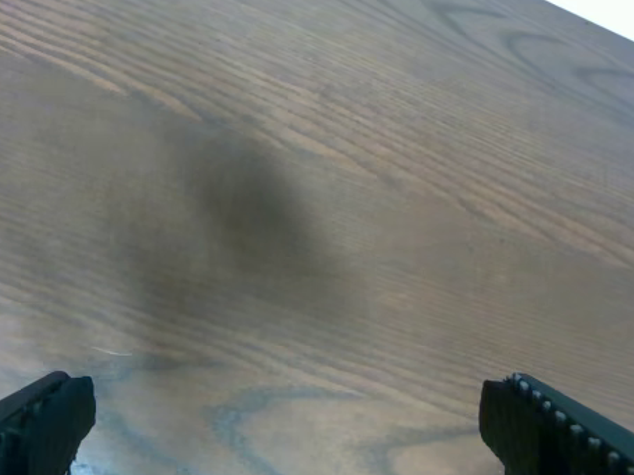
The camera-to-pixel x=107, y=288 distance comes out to 29.5 centimeters.
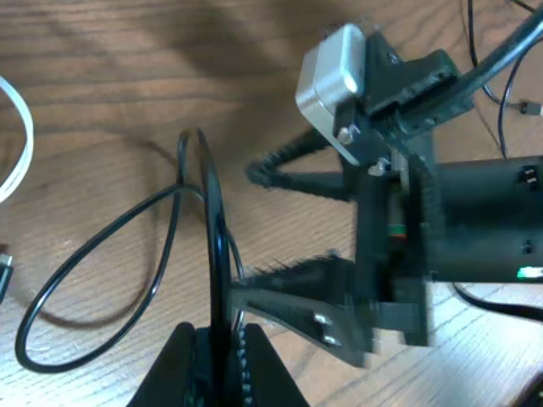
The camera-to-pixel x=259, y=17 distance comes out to 34.7 centimeters.
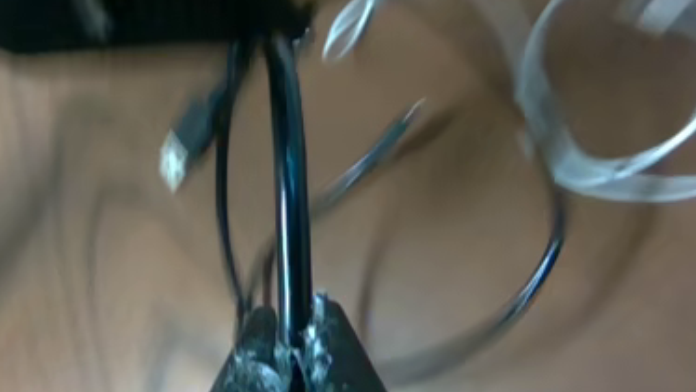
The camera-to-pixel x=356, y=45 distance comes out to 34.0 centimeters.
